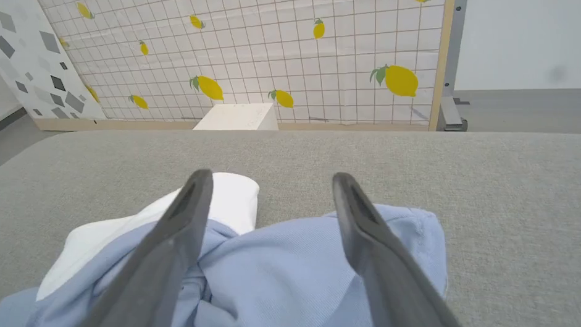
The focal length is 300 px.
Tell me the distance from the viewpoint to the surface at [418, 65]. (in cm) No need to be exact. 79 cm
Does the camera see the surface at [453, 274] from a shorter distance than the surface at [7, 81]? Reply YES or NO. YES
Between the surface at [418, 65] and the surface at [184, 102], what's the distance in cm? No need to be exact. 77 cm
From the camera, how far is the surface at [291, 102] in cm? No need to be exact. 96 cm
